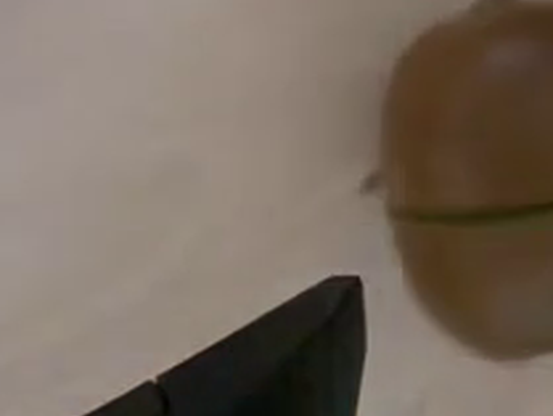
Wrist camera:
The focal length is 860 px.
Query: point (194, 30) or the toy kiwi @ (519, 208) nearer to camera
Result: That would be the toy kiwi @ (519, 208).
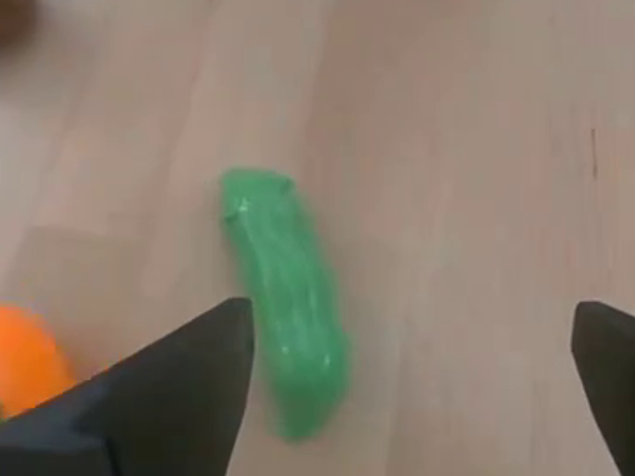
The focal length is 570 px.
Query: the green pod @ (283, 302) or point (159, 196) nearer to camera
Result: That would be the green pod @ (283, 302).
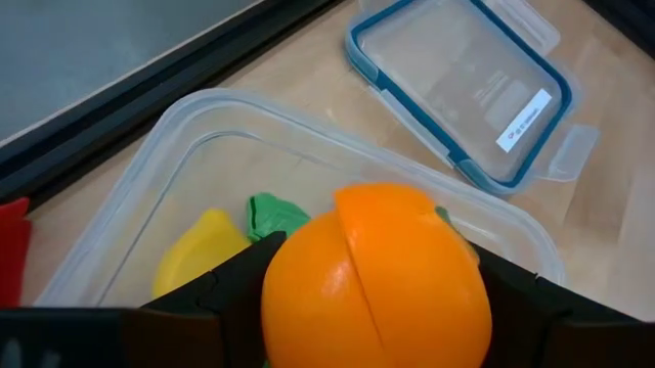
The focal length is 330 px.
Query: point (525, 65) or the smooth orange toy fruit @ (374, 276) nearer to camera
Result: That would be the smooth orange toy fruit @ (374, 276).
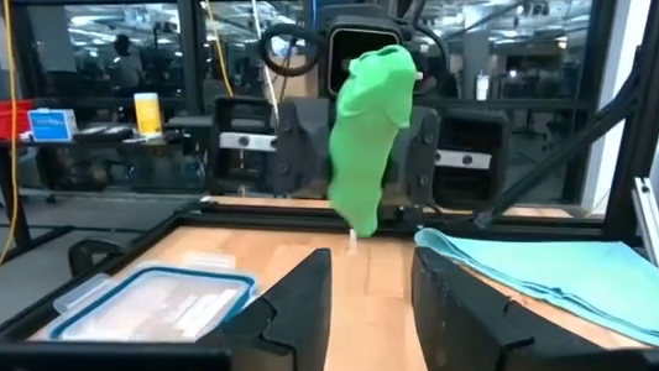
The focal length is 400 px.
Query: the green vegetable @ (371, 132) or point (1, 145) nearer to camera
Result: That would be the green vegetable @ (371, 132).
